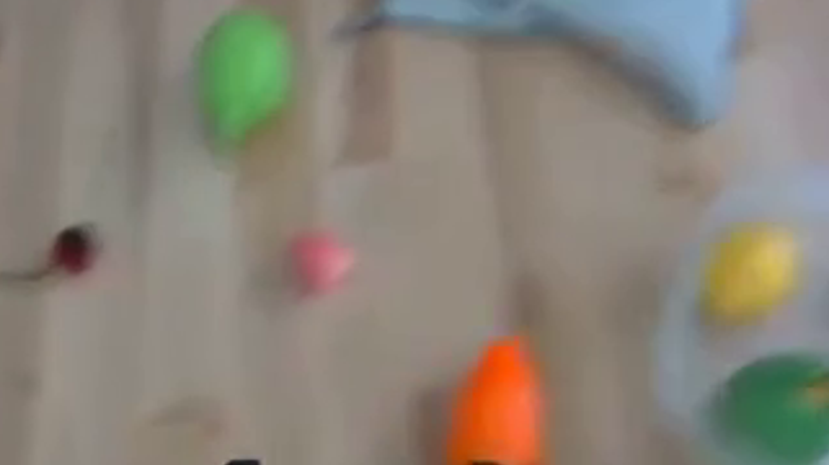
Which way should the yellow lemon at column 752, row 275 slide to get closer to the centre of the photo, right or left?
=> left
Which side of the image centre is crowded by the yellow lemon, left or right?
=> right
